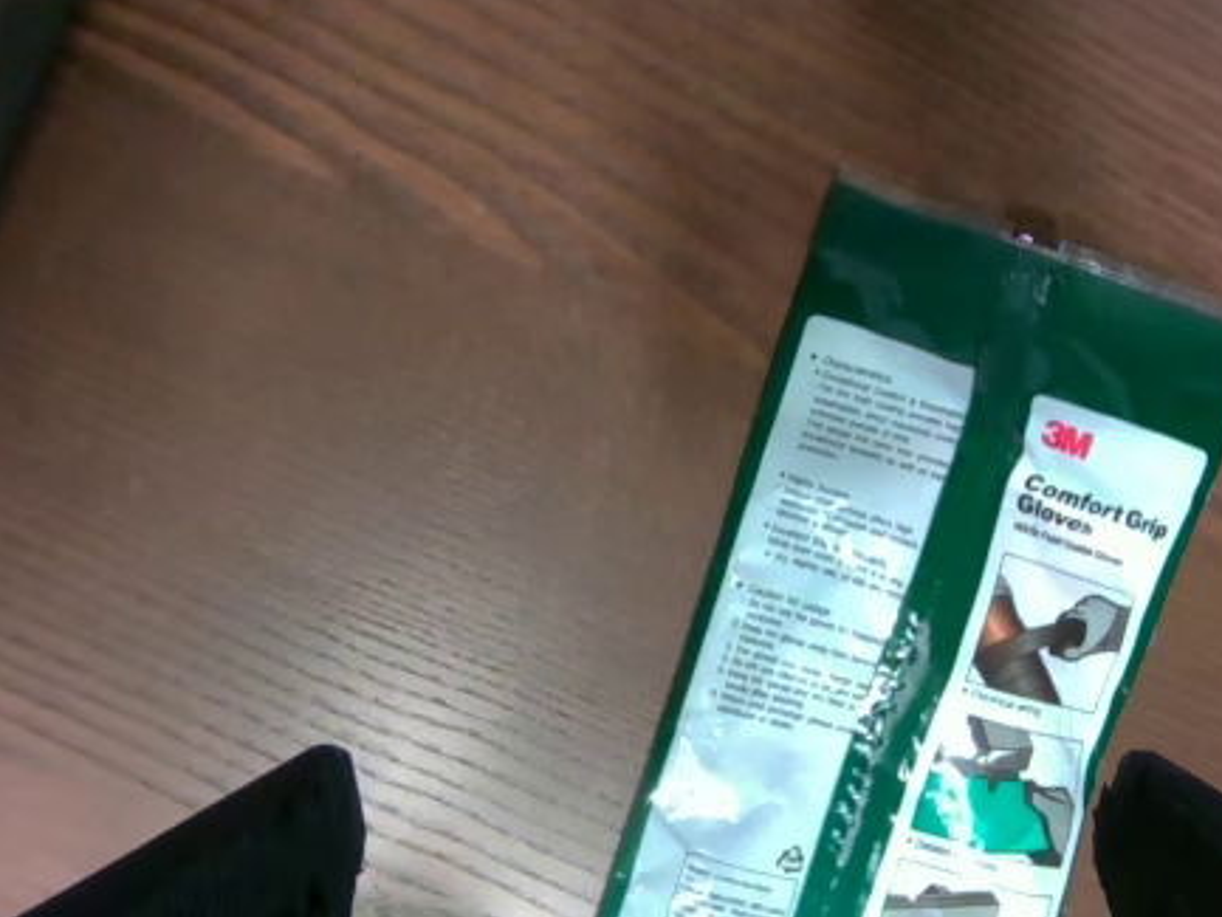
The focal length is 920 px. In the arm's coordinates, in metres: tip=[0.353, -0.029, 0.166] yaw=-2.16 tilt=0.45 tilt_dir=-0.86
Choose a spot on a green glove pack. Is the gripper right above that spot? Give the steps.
Green glove pack: pixel (1003, 402)
Spot straight below the gripper: (641, 579)
Gap right in the image ≈ 0.103 m
Gap up in the image ≈ 0.053 m
Image right, in the arm's axes = (cos(yaw), sin(yaw)) = (cos(-2.16), sin(-2.16)) = (-0.556, -0.831)
Image up, in the arm's axes = (-sin(yaw), cos(yaw)) = (0.831, -0.556)
Move = gap right × image right + gap up × image up = 0.103 × (-0.556, -0.831) + 0.053 × (0.831, -0.556) = (-0.013, -0.115) m
New position = tip + move = (0.353, -0.029) + (-0.013, -0.115) = (0.340, -0.144) m
Distance to move = √((-0.013)² + (-0.115)²) = 0.116 m
Lined up (within 0.02 m)? 0.116 ≥ 0.02, so no
